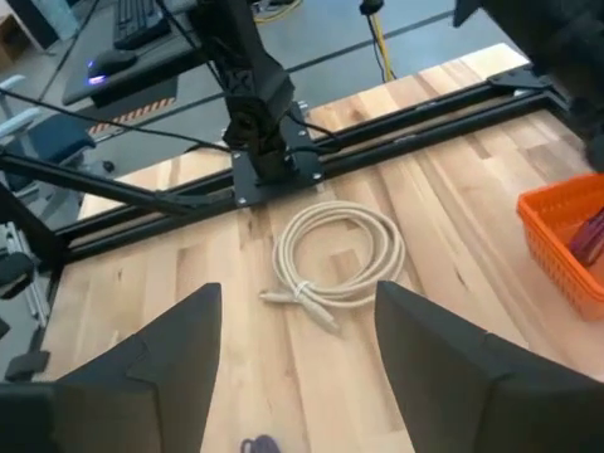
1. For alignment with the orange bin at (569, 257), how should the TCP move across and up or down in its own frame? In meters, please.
Right 0.229 m, then down 0.076 m
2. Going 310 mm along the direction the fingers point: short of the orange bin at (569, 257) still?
No
